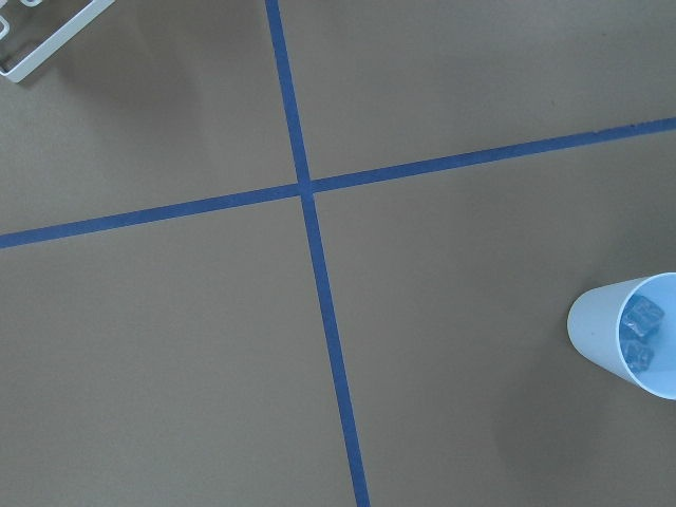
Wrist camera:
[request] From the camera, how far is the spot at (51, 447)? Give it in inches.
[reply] 14.3
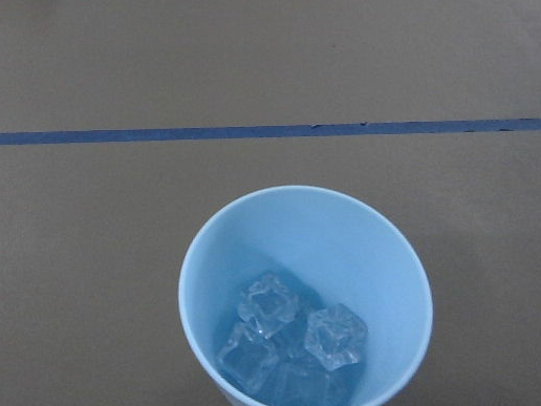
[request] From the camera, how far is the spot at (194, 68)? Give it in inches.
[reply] 13.1
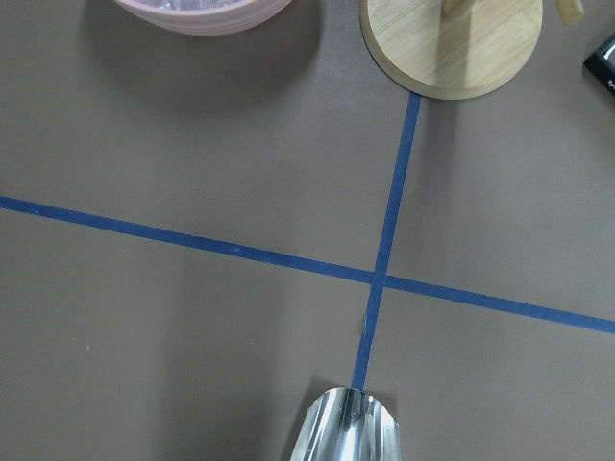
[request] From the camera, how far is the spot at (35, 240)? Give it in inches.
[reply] 14.5
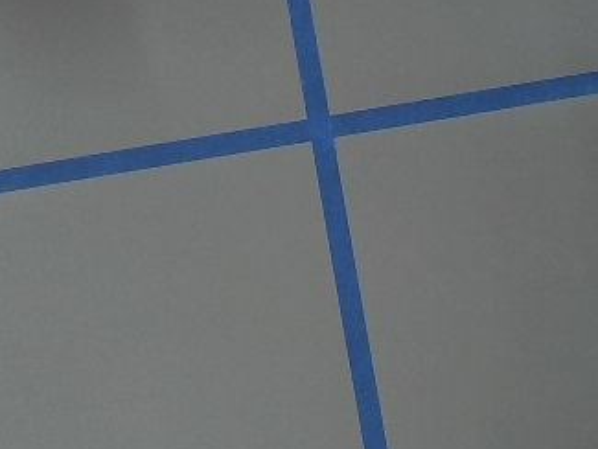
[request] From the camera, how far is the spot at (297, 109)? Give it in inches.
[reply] 14.9
